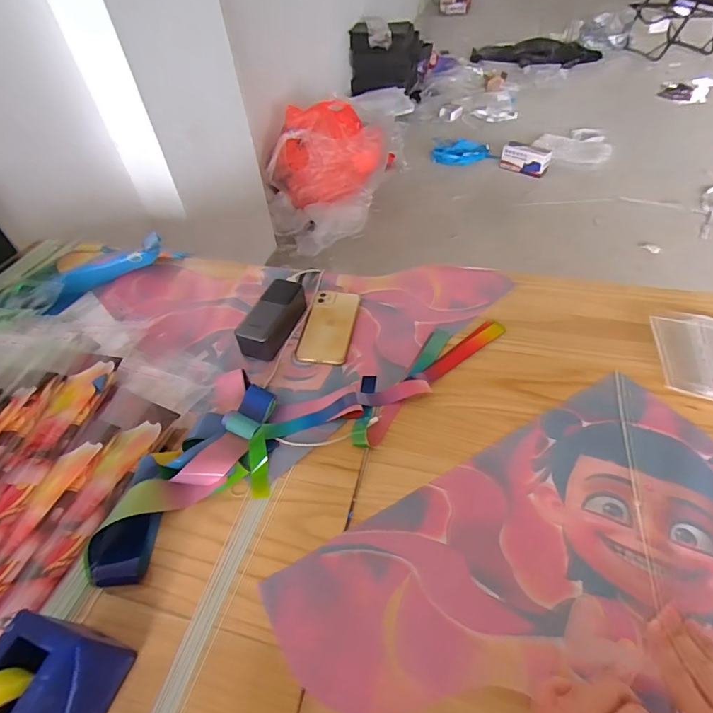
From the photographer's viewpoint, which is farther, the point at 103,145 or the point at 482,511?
the point at 103,145

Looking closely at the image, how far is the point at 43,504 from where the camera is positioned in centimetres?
45.5

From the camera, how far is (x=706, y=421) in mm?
528

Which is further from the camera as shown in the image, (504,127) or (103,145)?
(504,127)

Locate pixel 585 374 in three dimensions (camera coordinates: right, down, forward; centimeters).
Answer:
(31.0, 2.4, 58.0)

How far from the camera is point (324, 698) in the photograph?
37.4cm

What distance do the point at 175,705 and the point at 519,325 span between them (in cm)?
59.8

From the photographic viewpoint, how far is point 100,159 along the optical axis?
105.3 cm

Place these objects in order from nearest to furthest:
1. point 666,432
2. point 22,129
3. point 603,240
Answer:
point 666,432, point 22,129, point 603,240

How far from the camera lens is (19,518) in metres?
0.443

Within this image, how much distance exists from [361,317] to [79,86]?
881 mm

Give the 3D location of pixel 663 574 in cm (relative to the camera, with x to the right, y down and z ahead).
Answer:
(29.5, 20.9, 41.4)

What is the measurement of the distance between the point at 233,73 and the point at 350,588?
1.375 meters

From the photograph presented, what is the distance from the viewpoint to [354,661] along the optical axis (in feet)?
1.279

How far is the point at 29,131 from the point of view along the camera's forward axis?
859 millimetres

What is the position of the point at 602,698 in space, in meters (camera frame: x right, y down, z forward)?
(0.181, 0.252, 0.318)

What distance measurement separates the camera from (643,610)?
0.397 metres

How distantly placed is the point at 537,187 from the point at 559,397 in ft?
5.139

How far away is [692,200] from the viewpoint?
1.671 meters

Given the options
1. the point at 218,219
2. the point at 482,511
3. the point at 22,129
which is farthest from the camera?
the point at 218,219

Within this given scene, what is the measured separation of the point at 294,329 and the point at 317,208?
116.4 cm

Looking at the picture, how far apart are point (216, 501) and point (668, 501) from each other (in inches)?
19.64

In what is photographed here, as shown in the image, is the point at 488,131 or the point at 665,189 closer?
the point at 665,189
